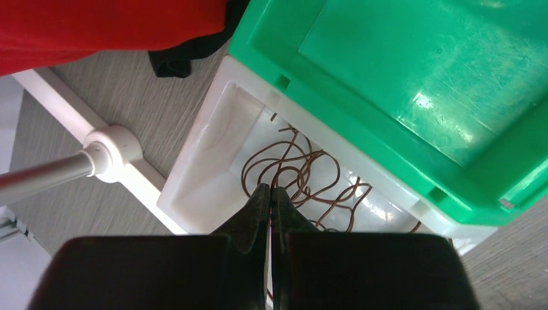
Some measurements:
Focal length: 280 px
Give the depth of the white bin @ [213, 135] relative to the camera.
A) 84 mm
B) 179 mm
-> B
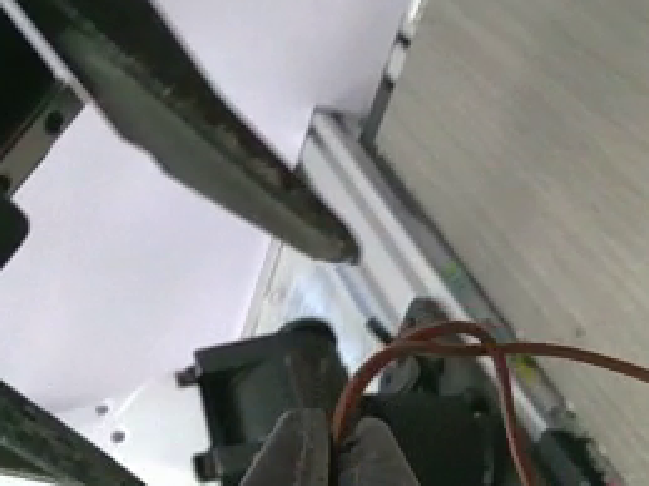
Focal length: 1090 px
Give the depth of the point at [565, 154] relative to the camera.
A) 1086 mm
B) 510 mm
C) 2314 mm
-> B
